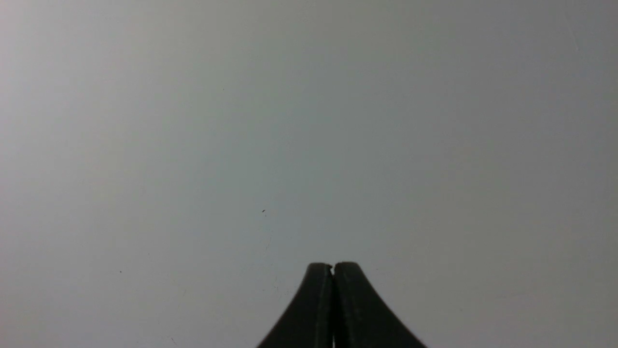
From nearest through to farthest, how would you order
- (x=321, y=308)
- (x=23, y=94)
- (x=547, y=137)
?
(x=321, y=308), (x=547, y=137), (x=23, y=94)

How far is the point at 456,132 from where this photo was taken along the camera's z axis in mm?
376

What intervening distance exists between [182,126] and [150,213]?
9.4 centimetres

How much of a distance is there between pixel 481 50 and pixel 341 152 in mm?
145

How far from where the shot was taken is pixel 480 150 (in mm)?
375

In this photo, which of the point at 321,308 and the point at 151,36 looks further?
the point at 151,36

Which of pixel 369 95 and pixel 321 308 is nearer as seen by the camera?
pixel 321 308

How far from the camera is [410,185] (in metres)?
0.389

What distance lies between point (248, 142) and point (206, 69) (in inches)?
3.00

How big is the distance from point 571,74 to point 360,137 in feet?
0.584

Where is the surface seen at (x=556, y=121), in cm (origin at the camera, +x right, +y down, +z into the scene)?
(19.7, -5.0, 36.4)

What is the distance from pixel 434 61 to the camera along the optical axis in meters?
0.372

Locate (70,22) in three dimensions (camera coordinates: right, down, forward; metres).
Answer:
(-0.233, -0.149, 0.413)

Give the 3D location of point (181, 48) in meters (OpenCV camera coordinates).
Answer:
(-0.125, -0.122, 0.402)

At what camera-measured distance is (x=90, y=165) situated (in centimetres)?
43.2

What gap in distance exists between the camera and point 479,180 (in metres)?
0.378

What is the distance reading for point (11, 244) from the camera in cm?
46.0

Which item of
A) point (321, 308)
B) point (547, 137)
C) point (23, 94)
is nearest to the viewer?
point (321, 308)

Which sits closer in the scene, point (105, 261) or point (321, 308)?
point (321, 308)

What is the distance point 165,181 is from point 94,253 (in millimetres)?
112

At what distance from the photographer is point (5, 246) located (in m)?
0.461

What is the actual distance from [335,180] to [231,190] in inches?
3.96

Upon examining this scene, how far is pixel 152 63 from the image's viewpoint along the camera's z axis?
40.7cm
